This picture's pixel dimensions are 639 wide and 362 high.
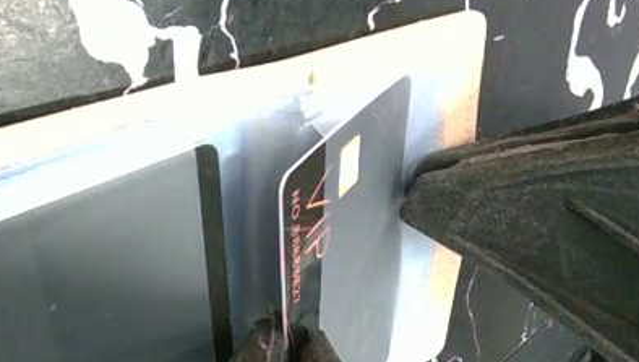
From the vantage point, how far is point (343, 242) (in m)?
0.155

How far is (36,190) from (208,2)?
4.3cm

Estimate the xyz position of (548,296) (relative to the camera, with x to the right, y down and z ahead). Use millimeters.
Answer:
(49, 25, 149)

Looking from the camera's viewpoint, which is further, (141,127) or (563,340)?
(563,340)

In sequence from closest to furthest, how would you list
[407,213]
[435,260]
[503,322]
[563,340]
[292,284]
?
[292,284], [407,213], [435,260], [503,322], [563,340]

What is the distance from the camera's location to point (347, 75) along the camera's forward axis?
146 millimetres

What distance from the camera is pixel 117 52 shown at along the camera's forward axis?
112 millimetres

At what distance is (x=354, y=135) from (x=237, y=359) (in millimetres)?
55

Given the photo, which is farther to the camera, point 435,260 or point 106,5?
point 435,260

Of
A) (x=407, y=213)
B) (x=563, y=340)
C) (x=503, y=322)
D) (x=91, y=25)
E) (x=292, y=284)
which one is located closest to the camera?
(x=91, y=25)

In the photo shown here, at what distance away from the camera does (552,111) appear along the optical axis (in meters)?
0.219

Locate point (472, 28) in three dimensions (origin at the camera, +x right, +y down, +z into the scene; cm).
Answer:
(3.7, -3.6, 17.4)

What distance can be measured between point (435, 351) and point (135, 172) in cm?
13.6

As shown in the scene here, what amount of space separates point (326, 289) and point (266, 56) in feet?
0.171

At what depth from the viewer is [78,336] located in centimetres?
11.6

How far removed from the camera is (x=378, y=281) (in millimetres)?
175

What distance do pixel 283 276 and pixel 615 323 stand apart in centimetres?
7.4

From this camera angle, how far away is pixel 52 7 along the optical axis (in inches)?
4.05

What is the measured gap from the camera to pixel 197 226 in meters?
0.129

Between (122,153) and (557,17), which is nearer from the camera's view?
(122,153)

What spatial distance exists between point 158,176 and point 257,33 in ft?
0.106

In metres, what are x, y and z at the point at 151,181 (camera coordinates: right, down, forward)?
(-0.028, 0.000, 0.119)

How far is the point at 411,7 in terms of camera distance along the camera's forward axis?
0.157m
